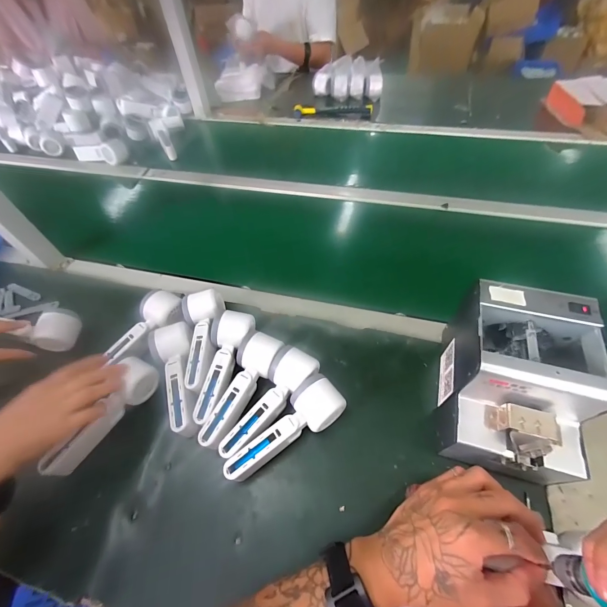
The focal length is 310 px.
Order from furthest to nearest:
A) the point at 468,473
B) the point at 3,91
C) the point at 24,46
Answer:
1. the point at 24,46
2. the point at 3,91
3. the point at 468,473

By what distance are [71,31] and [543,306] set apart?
1969 mm

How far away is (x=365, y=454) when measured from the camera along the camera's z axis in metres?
0.394

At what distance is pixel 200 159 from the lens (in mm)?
1094

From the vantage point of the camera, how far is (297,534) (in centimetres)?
35.8

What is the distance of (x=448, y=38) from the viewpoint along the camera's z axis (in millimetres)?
2052

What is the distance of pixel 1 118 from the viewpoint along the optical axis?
3.021 ft

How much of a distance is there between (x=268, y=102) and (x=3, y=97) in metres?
0.785

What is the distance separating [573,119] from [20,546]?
4.617 feet

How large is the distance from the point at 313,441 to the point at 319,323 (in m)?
0.179

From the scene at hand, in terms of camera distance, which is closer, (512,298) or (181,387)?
(512,298)

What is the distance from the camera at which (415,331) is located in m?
0.496

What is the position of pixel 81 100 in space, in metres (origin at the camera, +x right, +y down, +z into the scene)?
(-0.644, -0.591, 0.898)

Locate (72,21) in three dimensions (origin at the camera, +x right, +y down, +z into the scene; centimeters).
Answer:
(-99.6, -121.5, 133.4)

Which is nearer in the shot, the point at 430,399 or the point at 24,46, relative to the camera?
the point at 430,399

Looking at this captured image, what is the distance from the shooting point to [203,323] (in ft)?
1.547

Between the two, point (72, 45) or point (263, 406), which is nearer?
point (263, 406)

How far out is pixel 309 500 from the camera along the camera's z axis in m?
0.375

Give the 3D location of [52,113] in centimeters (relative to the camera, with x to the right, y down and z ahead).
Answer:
(-72.4, -54.9, 89.2)

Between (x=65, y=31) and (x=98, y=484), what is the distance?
5.893ft

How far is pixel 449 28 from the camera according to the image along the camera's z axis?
201.4cm

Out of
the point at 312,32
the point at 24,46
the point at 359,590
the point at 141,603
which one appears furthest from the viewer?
the point at 24,46

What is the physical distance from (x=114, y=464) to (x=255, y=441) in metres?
0.198
